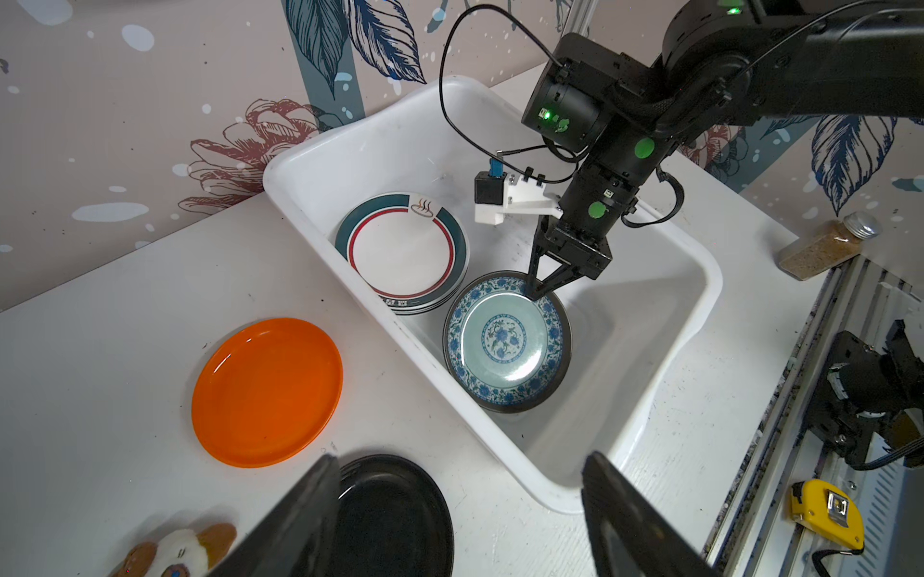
If I wanted my jaws lined up with the black plate at (392, 537), how far would I slide sideways?
A) right: 0.064m B) left: 0.064m

B) left: 0.064m

What is the up/down distance the TCP must travel in the tool frame to align with the small plush toy at (184, 554)?
A) up: 0.231m B) down: 0.231m

B) down: 0.231m

Quick one: depth of the white plastic bin at (636, 311)?
A) 0.431m B) 1.922m C) 0.910m

A) 0.431m

How far forward of the tool tip is the small plush toy at (184, 554), along the tool axis?
A) 0.020m B) 0.009m C) 0.092m D) 0.042m

C) 0.092m

Up-down offset from the TCP line to the black plate at (392, 537), per the wrist camera?
A) down: 0.271m B) up: 0.271m

A) down: 0.271m

Does the small plush toy at (184, 554) appear on the left or right relative to the tool tip?
A) right B) left

B) left

Looking at this frame, how far are the fingertips from the teal floral plate at (505, 335)?
A) 0.300m B) 0.150m C) 0.212m D) 0.423m

A) 0.300m

